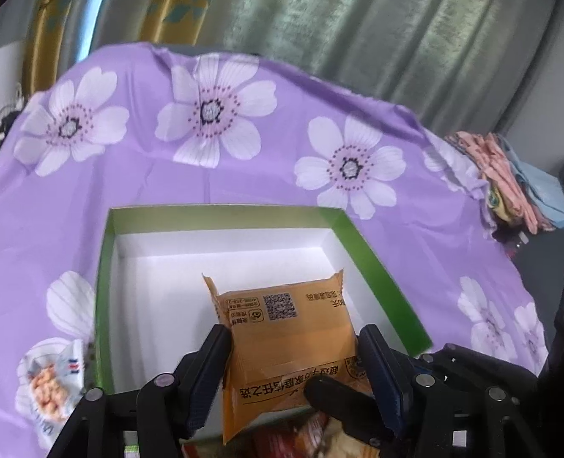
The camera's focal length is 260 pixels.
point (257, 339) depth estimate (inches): 4.2
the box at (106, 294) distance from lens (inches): 6.7
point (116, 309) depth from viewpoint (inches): 7.5
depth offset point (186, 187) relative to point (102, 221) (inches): 4.2
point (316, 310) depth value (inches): 4.8
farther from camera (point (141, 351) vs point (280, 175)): point (280, 175)
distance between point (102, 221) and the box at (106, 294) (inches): 5.7
